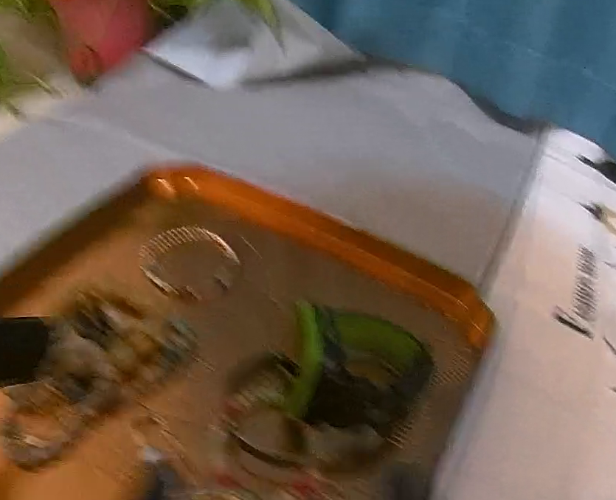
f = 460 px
Nearer to camera: pixel x=424, y=133, or the tray located at x=319, y=221?

tray located at x=319, y=221

Tell me the distance from the camera to pixel x=602, y=81. Answer in metres. Just the number.

0.464

Find the distance between pixel x=350, y=195 and the tray located at x=319, y=221. Answer in metres. Just the number.

0.064

